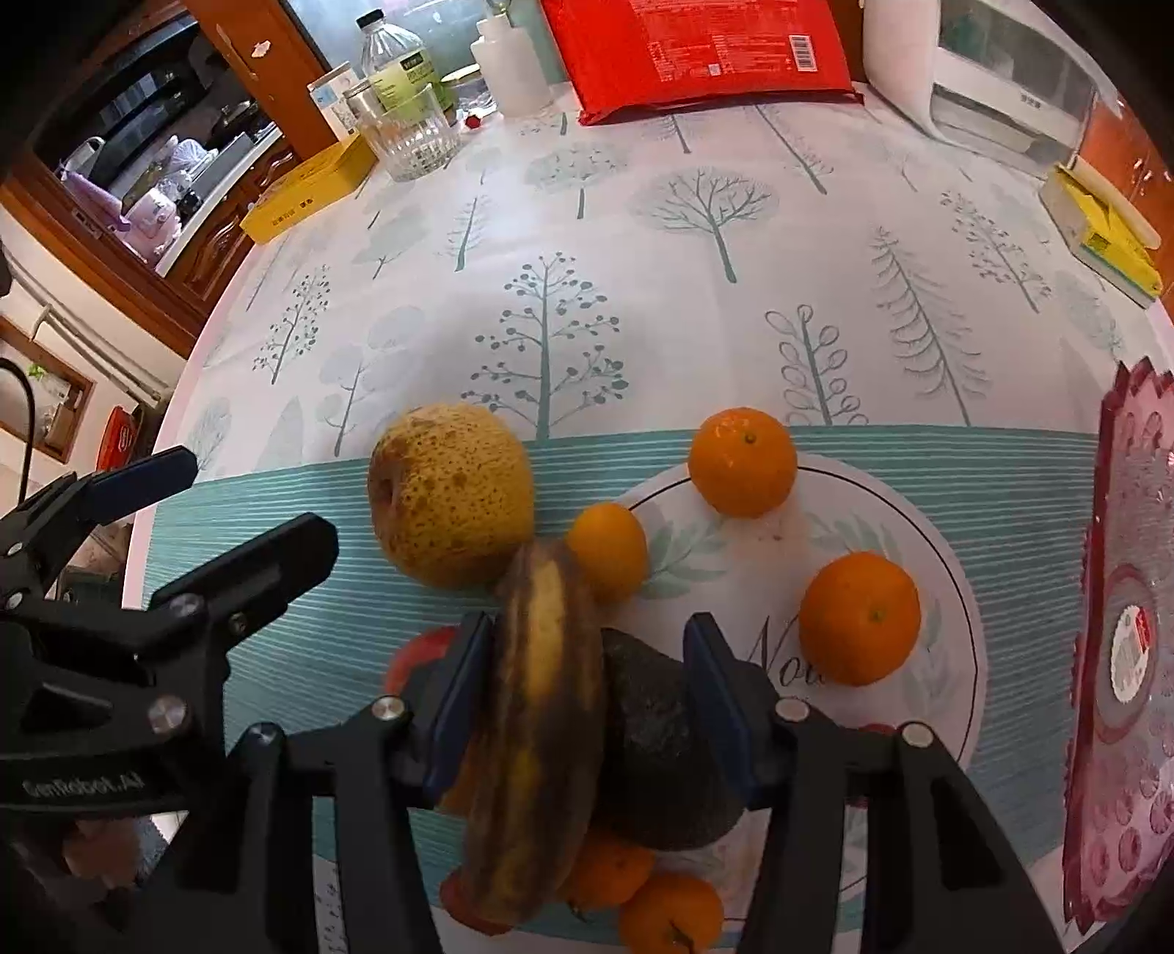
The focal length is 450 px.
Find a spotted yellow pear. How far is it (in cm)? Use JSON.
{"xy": [450, 494], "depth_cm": 14.0}
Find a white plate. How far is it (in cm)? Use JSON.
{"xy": [946, 587], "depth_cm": 14.1}
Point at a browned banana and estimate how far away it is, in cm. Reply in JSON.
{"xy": [539, 704], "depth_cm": 9.0}
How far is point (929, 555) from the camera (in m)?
0.147
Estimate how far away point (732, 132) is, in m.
0.258
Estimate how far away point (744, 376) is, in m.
0.189
